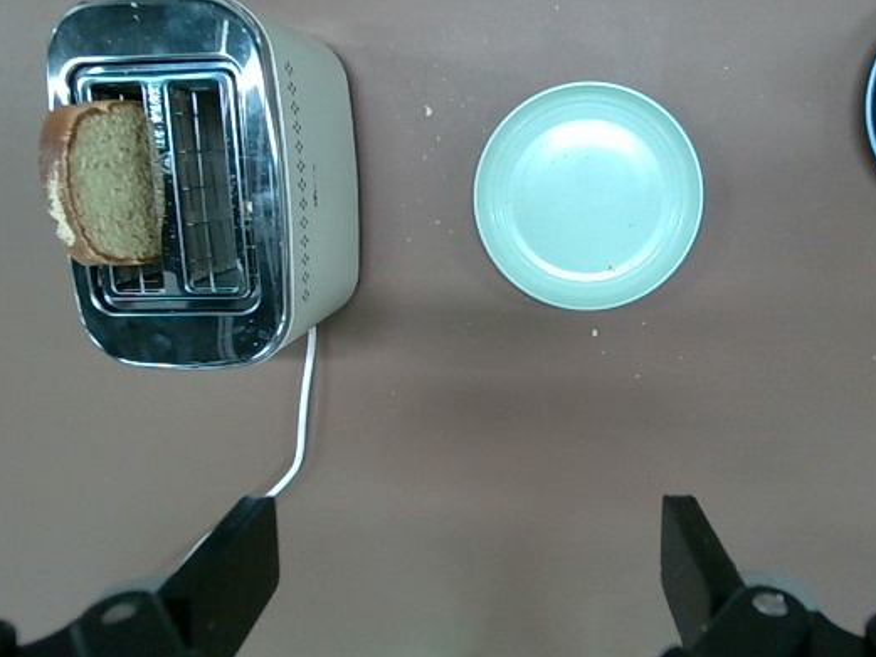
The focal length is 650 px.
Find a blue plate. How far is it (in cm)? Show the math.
Pixel: (587, 183)
Endpoints: (474, 196), (701, 196)
Size in pixels = 701 − 474 = 227 px
Physical size ≈ 19.8 cm
Distance from the camera = focal length × physical size ÷ size in pixels = 650 × 19.8 ÷ 227 = 56.7 cm
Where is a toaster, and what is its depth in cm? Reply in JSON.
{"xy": [244, 99], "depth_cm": 41.4}
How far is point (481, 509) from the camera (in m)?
0.65
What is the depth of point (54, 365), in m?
0.65
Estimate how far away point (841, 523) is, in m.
0.63
